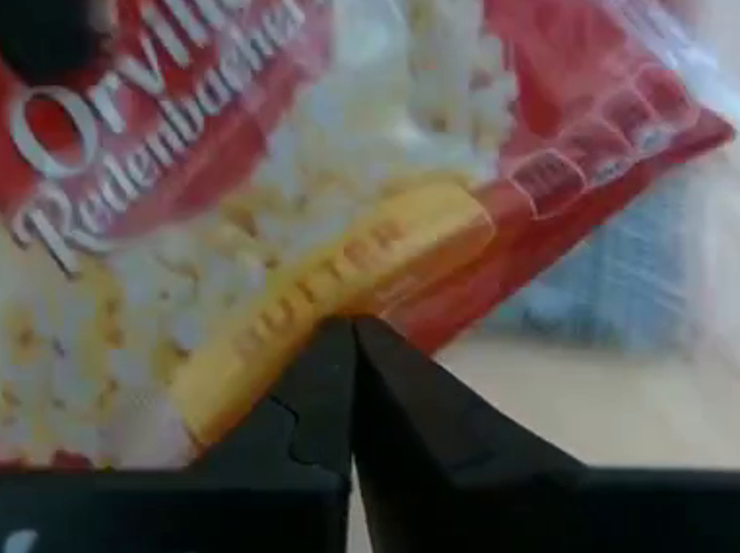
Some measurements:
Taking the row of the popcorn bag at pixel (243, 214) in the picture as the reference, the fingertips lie below it.
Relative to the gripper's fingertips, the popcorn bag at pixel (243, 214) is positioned 0.7 in left, 0.8 in up and 0.2 in forward.
